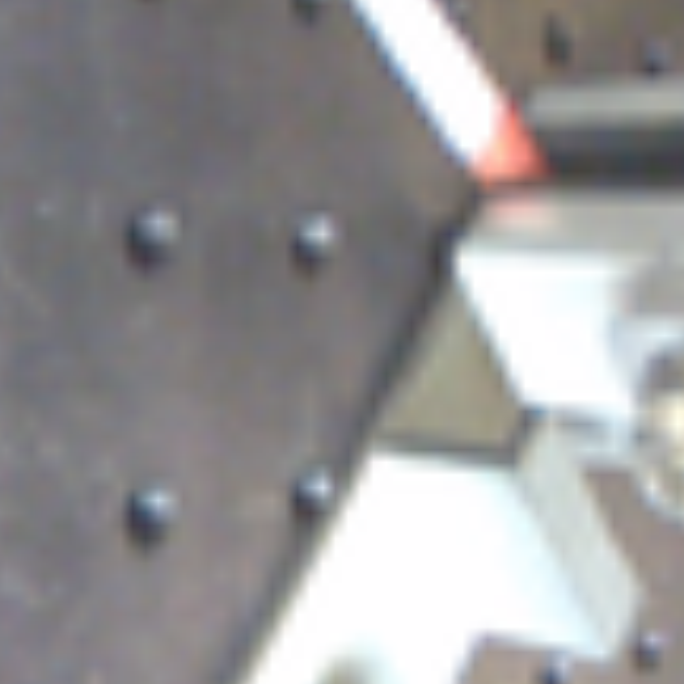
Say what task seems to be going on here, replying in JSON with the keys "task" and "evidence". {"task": "unclear", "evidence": "The blurry close-up shows white angular parts beside a dark studded surface, but no clear action can be made out."}
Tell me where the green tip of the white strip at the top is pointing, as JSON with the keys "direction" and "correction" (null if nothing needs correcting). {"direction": "down and to the right", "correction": "The tip of the white strip is red or orange, not green."}
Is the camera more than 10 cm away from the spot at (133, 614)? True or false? true
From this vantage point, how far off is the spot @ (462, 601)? 18.4 cm
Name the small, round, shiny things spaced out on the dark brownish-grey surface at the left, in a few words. Small rounded studs or bolt heads
